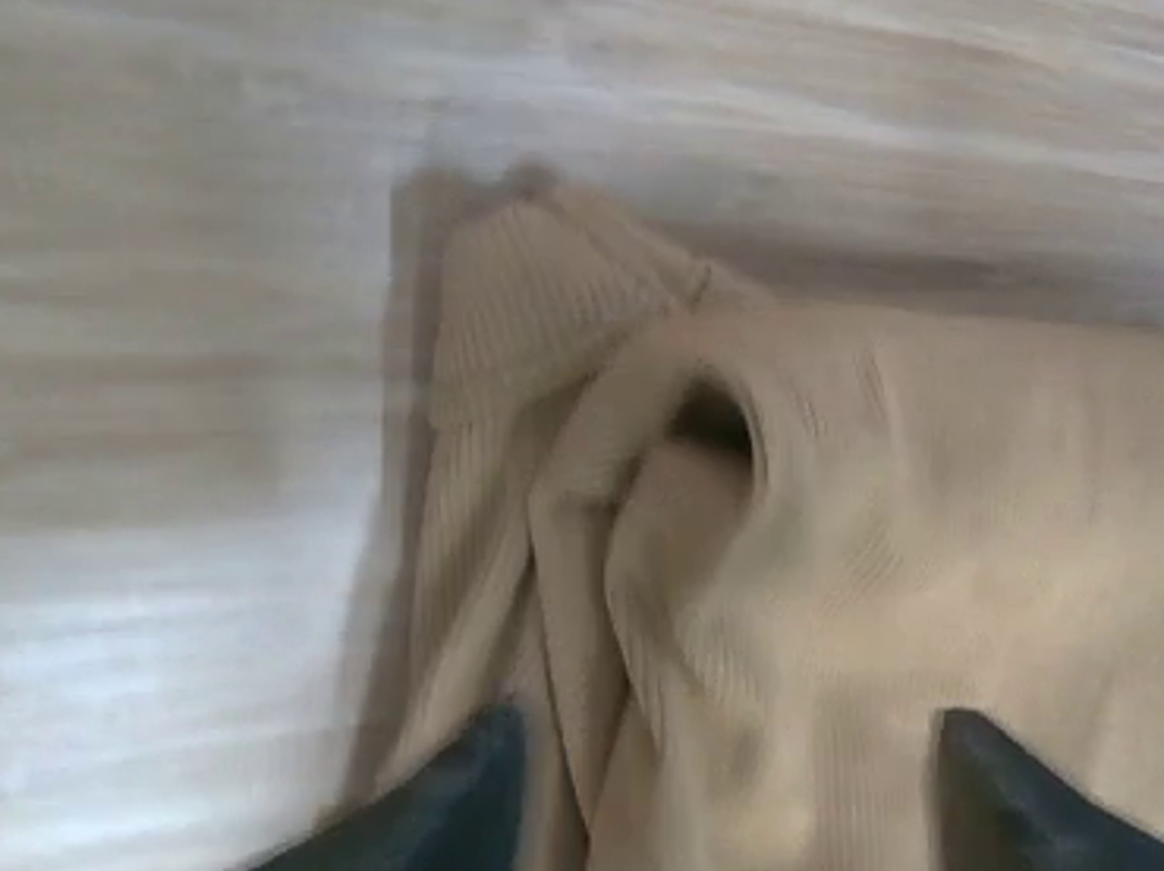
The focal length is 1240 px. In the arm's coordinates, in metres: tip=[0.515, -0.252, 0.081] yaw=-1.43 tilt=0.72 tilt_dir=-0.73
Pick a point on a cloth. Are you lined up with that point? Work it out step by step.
Cloth: at (740, 529)
Going straight down, the gripper lands at: (645, 634)
Offset right in the image ≈ 0.009 m
Offset up in the image ≈ 0.017 m
Image right, in the arm's axes = (cos(yaw), sin(yaw)) = (cos(-1.43), sin(-1.43)) = (0.140, -0.990)
Image up, in the arm's axes = (-sin(yaw), cos(yaw)) = (0.990, 0.140)
Move = offset right · image right + offset up · image up = 0.009 · (0.140, -0.990) + 0.017 · (0.990, 0.140) = (0.018, -0.007) m
New position = tip + move = (0.515, -0.252) + (0.018, -0.007) = (0.533, -0.259) m
Length of the move = √(0.018² + (-0.007)²) = 0.019 m
Lined up (within 0.02 m)? 0.019 < 0.02, so yes
